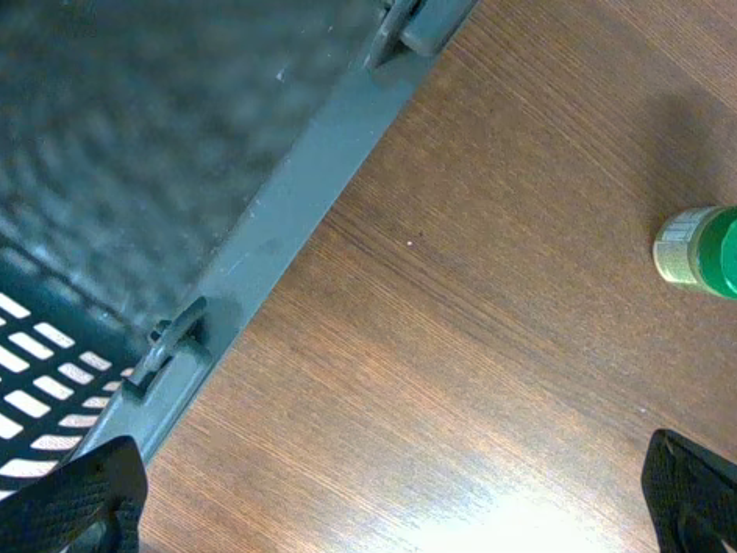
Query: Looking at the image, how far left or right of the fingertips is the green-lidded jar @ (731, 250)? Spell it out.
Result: two hundred twenty-four millimetres to the right
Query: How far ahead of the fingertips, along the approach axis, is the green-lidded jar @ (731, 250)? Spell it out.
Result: two hundred forty-two millimetres
